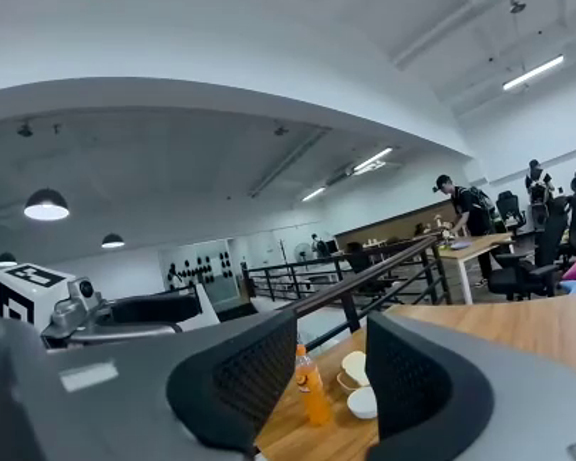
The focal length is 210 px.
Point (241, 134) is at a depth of 3.86 m.
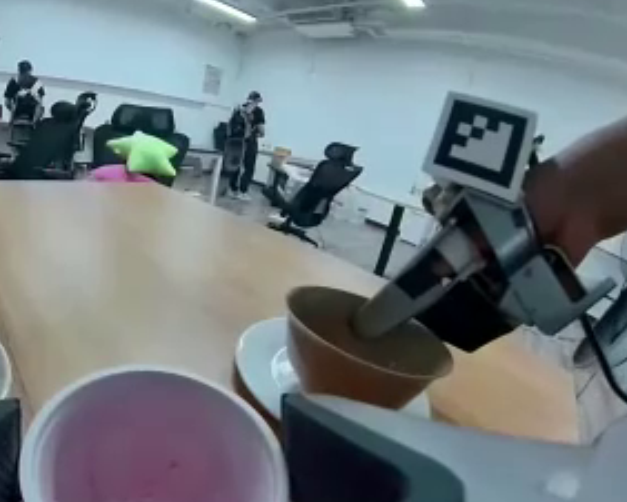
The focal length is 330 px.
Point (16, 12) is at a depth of 2.93 m.
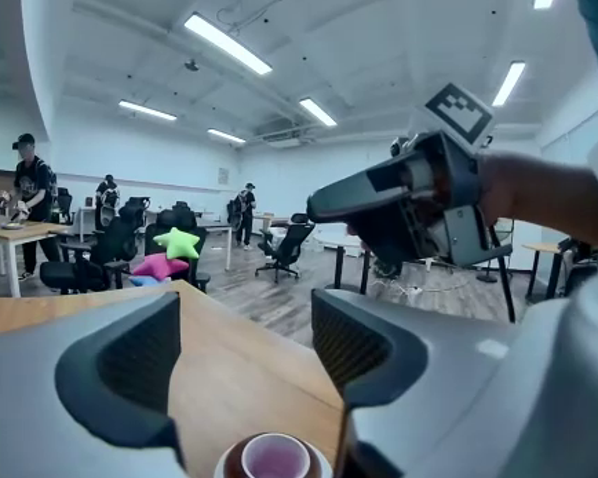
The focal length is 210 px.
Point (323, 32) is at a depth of 2.27 m.
